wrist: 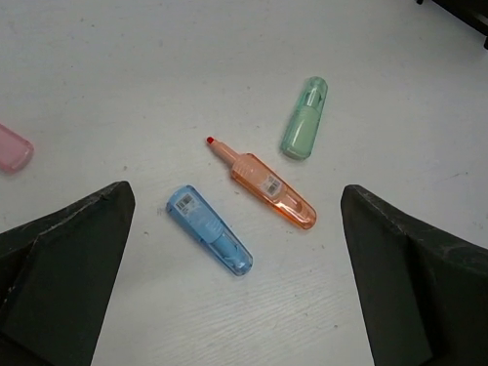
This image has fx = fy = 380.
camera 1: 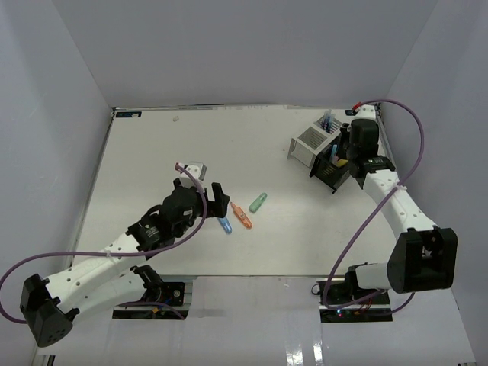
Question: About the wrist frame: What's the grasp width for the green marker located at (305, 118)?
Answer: 2.6cm

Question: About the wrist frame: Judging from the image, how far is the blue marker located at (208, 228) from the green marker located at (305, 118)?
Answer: 13.3cm

